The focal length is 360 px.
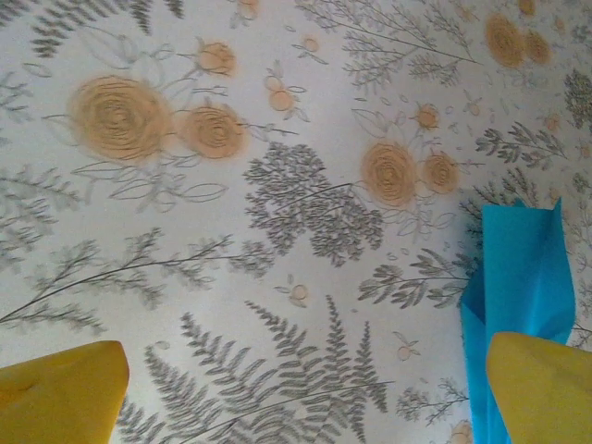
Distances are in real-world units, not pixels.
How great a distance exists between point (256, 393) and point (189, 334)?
43 millimetres

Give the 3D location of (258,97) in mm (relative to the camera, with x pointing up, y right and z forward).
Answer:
(66, -21, 190)

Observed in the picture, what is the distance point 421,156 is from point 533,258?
0.094 m

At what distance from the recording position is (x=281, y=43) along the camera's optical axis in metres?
0.201

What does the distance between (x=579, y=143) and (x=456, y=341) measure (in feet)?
0.729

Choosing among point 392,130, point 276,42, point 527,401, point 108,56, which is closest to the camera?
point 527,401

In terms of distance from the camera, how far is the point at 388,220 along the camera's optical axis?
0.213m

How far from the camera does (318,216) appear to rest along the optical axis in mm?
194

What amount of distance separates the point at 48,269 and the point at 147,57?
10.4 centimetres

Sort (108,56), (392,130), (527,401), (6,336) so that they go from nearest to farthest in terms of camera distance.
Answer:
(527,401), (6,336), (108,56), (392,130)

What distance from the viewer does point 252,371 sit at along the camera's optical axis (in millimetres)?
168

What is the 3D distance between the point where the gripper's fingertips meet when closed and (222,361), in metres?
0.084

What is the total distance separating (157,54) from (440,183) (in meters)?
0.181

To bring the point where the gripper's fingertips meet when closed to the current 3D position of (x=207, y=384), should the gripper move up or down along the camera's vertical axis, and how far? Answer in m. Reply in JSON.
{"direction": "down", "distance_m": 0.037}

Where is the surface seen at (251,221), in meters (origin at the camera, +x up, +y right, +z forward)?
(0.001, -0.024, 0.178)

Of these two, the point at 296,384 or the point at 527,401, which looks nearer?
the point at 527,401

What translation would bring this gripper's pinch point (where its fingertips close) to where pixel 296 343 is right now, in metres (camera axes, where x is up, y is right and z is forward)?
(-0.026, -0.003, 0.085)

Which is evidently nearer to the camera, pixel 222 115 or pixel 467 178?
pixel 222 115

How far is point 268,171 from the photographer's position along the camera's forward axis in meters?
0.186

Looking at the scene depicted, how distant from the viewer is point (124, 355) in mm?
95

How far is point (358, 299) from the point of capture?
0.645 ft

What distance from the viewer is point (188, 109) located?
0.174 meters

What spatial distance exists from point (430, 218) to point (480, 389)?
10.7 cm

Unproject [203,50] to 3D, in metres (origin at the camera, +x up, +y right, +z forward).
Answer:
(0.087, -0.049, 0.181)

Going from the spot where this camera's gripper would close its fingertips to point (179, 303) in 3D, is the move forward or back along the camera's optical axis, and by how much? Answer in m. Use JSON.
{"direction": "forward", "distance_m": 0.066}

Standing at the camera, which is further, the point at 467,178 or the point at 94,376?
the point at 467,178

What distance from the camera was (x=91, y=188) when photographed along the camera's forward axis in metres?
0.152
